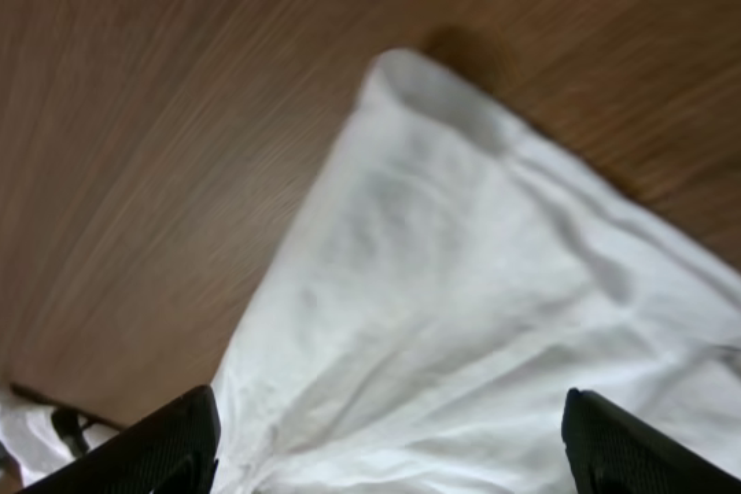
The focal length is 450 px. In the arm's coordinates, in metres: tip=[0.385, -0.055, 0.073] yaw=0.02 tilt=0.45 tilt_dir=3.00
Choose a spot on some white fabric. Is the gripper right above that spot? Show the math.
White fabric: pixel (476, 288)
Spot straight below the gripper: (498, 268)
Gap right in the image: about -0.007 m
Gap up in the image: about -0.011 m
Image right, in the arm's axes = (cos(yaw), sin(yaw)) = (cos(0.02), sin(0.02)) = (1.000, 0.020)
Image up, in the arm's axes = (-sin(yaw), cos(yaw)) = (-0.020, 1.000)
Move = gap right * image right + gap up * image up = -0.007 * (1.000, 0.020) + (-0.011) * (-0.020, 1.000) = (-0.007, -0.011) m
New position = tip + move = (0.385, -0.055) + (-0.007, -0.011) = (0.378, -0.066) m
Length of the move = sqrt((-0.007)^2 + (-0.011)^2) = 0.013 m
Lined up (within 0.02 m)? 0.013 < 0.02, so yes
